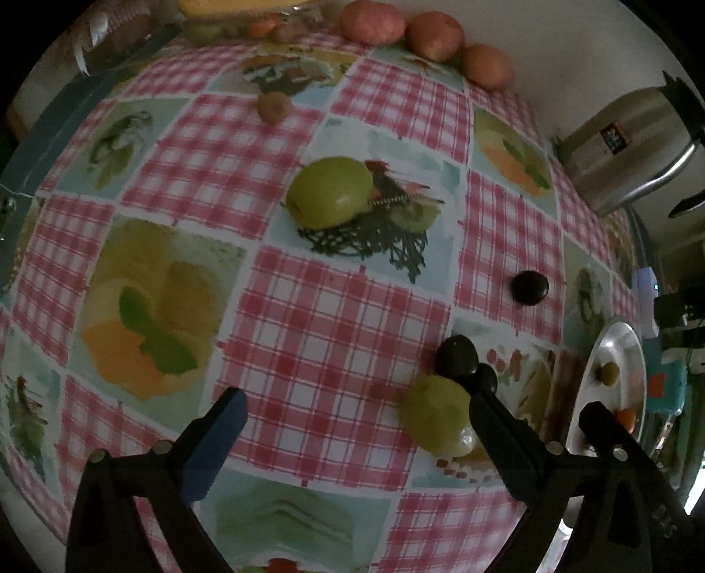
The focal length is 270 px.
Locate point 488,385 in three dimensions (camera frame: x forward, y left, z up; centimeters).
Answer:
(14.3, -7.7, -4.4)

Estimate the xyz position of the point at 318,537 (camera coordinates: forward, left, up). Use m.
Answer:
(0.122, 0.024, -0.139)

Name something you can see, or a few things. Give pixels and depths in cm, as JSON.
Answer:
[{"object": "tabletop", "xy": [317, 335], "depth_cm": 14.6}]

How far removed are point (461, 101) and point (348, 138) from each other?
6.20 inches

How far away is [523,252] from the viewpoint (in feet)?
0.623

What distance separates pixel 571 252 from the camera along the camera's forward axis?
0.210m

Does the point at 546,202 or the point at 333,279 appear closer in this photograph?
the point at 333,279

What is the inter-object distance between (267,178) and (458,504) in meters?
0.258

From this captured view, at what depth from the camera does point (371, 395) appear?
0.147 meters

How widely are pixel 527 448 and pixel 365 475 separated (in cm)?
10.3

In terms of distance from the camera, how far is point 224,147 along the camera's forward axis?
0.151 metres

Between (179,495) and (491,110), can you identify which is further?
(491,110)

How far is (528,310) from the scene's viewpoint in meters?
0.182

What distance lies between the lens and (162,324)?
0.127 m

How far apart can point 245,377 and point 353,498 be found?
0.095 metres

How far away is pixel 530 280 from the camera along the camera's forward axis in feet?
0.534

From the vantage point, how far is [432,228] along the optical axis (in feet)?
0.566

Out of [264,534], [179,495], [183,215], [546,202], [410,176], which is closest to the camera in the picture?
[179,495]
